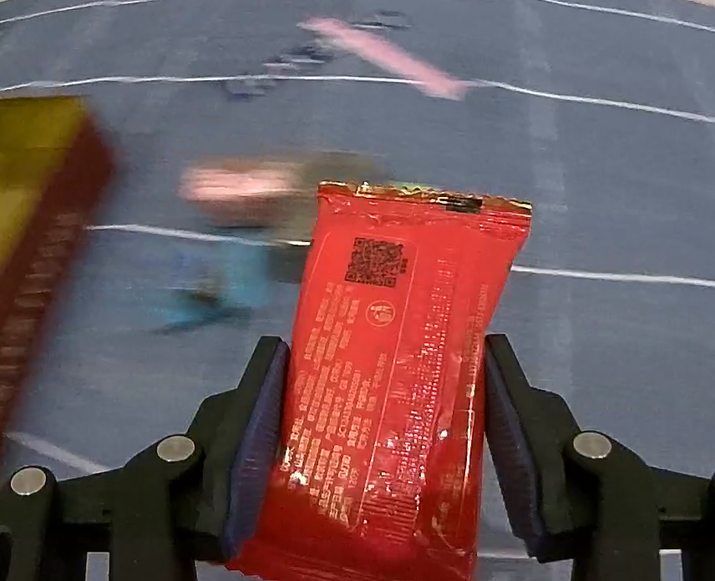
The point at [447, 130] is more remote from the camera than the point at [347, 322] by 6.0 inches.
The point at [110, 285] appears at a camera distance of 9.5 inches.
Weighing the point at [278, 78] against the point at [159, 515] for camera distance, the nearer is the point at [159, 515].
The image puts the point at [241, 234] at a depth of 9.8 inches.
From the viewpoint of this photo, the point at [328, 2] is 13.8 inches away.
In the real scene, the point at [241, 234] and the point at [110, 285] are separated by 2.9 inches, point to point.
